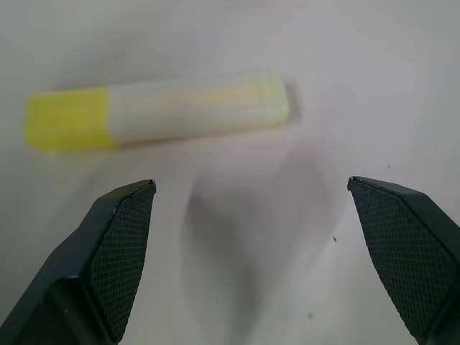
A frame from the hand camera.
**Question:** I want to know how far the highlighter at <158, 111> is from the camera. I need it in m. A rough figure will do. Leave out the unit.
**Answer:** 0.12

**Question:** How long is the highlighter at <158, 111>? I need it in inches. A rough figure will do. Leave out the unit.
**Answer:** 5

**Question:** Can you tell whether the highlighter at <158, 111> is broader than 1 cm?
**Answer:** yes

